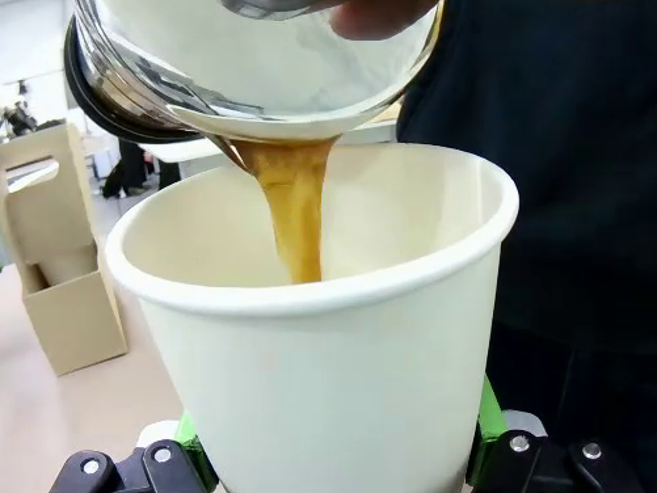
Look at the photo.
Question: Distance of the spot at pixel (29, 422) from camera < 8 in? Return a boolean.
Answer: false

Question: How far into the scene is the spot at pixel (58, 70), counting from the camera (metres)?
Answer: 5.140 m

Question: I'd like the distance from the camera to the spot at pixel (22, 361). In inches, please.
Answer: 17.1 in

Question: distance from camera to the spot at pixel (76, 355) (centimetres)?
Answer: 41.3 cm

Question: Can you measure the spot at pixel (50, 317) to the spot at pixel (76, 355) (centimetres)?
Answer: 4.9 cm

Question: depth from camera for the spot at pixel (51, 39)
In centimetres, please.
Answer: 495.8 cm

